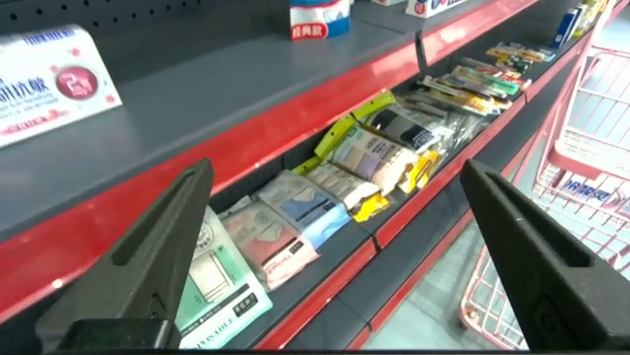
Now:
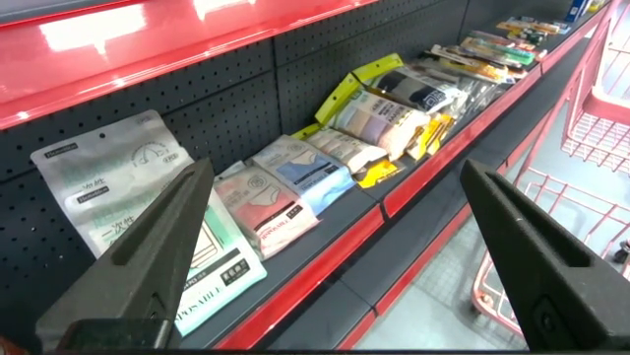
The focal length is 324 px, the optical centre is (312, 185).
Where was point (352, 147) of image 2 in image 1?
[348, 184]
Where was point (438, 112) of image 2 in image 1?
[426, 150]
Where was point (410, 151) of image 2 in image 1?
[401, 185]
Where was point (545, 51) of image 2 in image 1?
[530, 81]
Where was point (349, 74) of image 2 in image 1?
[346, 111]
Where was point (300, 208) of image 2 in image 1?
[301, 244]
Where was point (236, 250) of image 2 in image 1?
[246, 286]
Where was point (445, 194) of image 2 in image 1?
[436, 215]
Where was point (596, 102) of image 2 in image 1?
[557, 155]
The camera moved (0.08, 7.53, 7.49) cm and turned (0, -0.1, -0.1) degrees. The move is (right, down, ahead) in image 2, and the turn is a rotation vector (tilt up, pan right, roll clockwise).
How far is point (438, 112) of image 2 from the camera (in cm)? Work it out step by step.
In image 1: (426, 150)
Lens distortion: small
Without the rotation = (426, 150) rotated by (0, 0.1, 0.1) degrees = (427, 150)
Disparity in y = 150 − 112 = 38 px
Pixels from centre = 150 − 185 = -35 px
Depth = (focal length × move down − pixels from centre × move ahead) / disparity = (324 × 7.53 − (-35) × 7.49) / 38 = (2439.72 − (-262.15)) / 38 = 2701.87 / 38 = 71.1 cm
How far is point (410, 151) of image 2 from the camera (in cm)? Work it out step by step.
In image 1: (401, 185)
Lens distortion: small
Without the rotation = (401, 185) rotated by (0, 0.1, 0.1) degrees = (402, 185)
Disparity in y = 185 − 151 = 34 px
Pixels from centre = 185 − 185 = 0 px
Depth = (focal length × move down − pixels from centre × move ahead) / disparity = (324 × 7.53 − 0 × 7.49) / 34 = (2439.72 − 0) / 34 = 2439.72 / 34 = 71.8 cm
